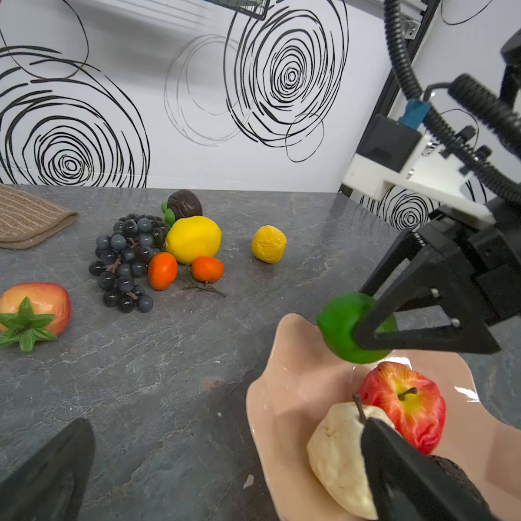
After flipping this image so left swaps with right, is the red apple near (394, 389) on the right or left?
Left

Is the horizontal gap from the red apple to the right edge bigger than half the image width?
No

